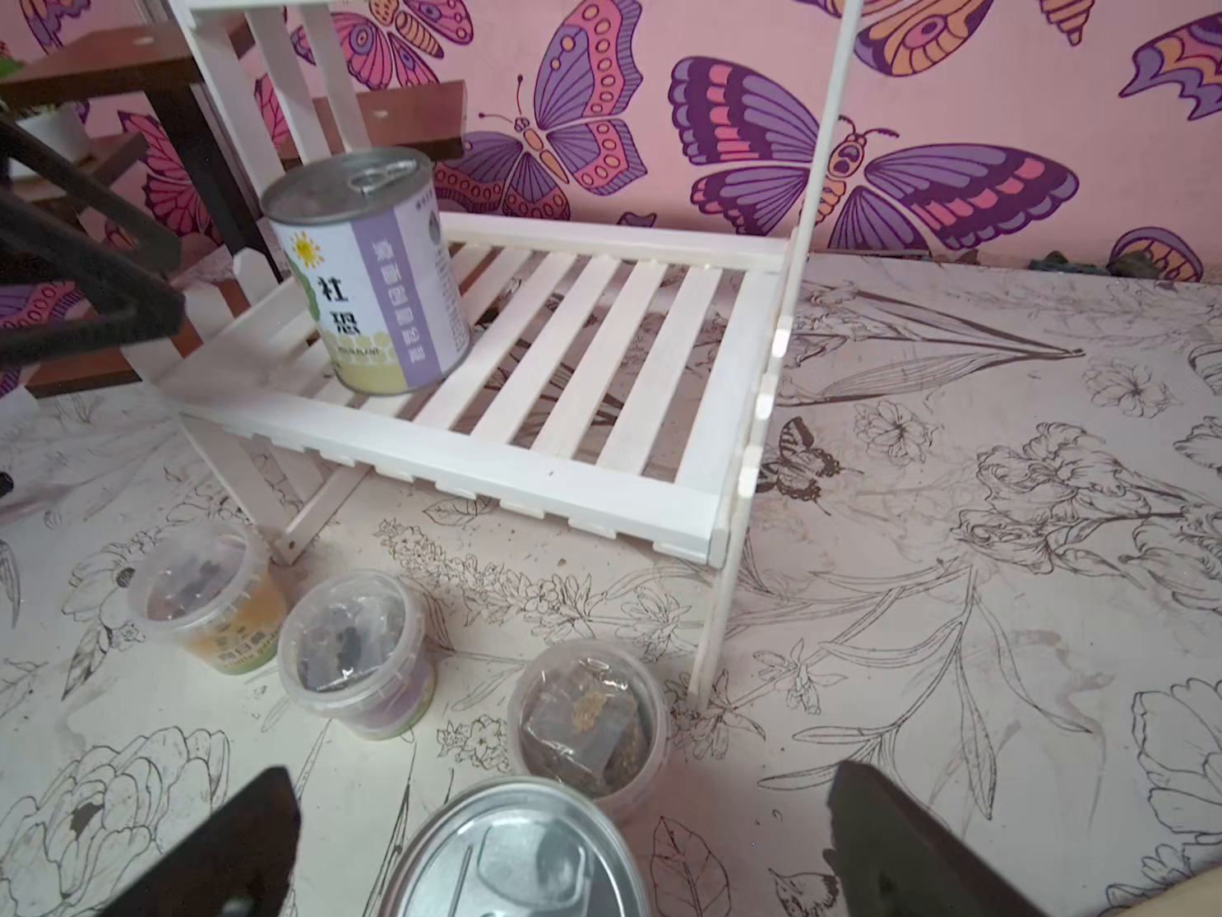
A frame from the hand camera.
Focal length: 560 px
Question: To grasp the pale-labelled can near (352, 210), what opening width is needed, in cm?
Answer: About 6.4 centimeters

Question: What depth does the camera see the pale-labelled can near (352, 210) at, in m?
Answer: About 0.221 meters

